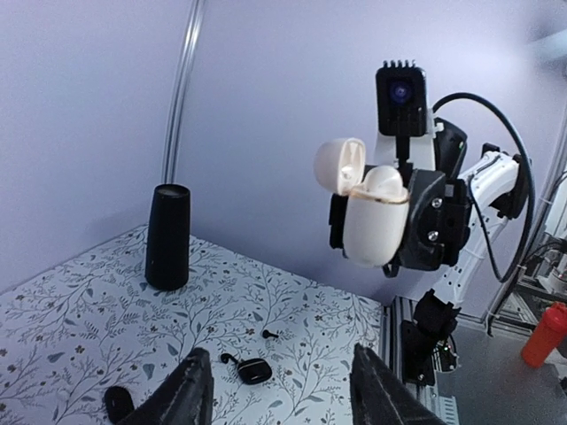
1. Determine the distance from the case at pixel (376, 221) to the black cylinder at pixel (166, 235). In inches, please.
20.3 inches
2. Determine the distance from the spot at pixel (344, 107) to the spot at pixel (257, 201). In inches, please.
13.2 inches
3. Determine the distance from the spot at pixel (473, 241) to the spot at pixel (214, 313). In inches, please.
19.9 inches
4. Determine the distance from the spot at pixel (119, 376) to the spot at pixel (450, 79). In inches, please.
34.4 inches
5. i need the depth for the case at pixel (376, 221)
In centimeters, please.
10.3 centimeters
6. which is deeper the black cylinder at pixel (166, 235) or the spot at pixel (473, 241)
The black cylinder at pixel (166, 235)
